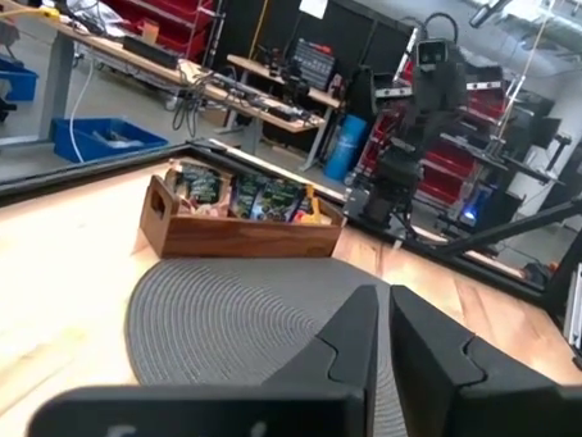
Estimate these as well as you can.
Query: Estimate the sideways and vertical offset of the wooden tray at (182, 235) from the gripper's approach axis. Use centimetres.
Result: left by 18.2cm; down by 9.2cm
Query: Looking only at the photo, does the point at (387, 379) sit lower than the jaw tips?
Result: yes
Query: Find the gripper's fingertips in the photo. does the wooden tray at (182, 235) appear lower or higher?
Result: higher
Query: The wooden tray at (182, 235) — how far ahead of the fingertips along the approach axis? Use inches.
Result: approximately 12.1in
